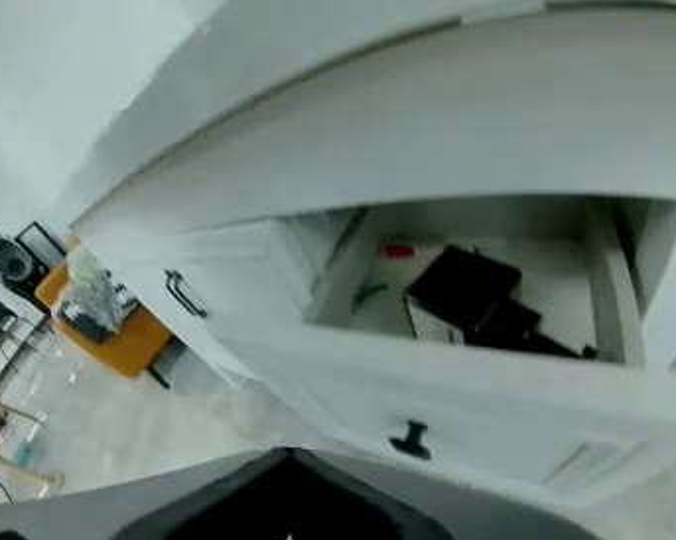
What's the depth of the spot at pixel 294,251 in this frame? 290 mm
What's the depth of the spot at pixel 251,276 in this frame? 360 mm
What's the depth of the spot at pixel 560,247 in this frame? 270 mm
